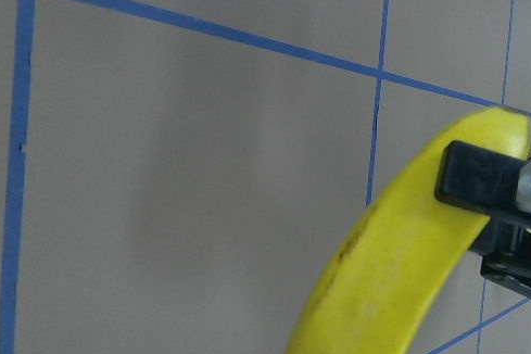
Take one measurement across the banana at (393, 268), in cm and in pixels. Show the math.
True size ≈ 4.3 cm
Opposite edges: (343, 242), (438, 292)
Size in the image = √((438 - 343)² + (292 - 242)²) = 107 px
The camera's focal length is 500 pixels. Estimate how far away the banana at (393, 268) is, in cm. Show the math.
Distance = focal length · true size / size in the image = 500 · 4.3 / 107 = 20.1 cm
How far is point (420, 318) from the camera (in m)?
0.205
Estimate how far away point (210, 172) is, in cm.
42.2
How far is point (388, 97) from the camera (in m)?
0.614
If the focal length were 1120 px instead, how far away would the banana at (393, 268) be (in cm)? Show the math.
Distance = focal length · true size / size in the image = 1120 · 4.3 / 107 = 45.0 cm
